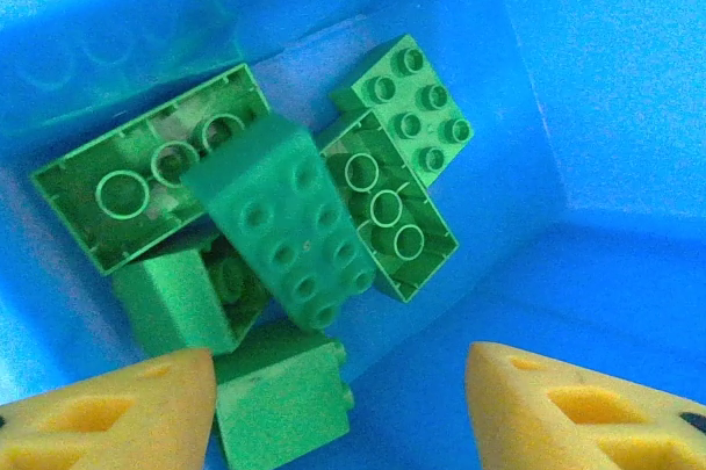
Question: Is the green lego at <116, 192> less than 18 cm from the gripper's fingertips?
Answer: yes

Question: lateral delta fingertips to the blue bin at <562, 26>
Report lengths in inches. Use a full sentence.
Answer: The lateral move that lines the hand up with the blue bin at <562, 26> is 3.7 in to the right.

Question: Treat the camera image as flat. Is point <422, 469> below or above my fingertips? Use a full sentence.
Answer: In the camera image, point <422, 469> is below the fingertips.

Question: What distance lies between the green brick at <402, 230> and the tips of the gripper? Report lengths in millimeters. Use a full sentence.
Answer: Distance from the claw tips to the green brick at <402, 230> is estimated at 72 mm.

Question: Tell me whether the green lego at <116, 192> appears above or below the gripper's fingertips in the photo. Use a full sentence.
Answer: The green lego at <116, 192> appears above the gripper's fingertips in the photo.

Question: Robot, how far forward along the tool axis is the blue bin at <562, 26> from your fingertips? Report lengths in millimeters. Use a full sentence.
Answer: Depth-wise, along the approach, the blue bin at <562, 26> lies in front of the fingers by 129 mm.

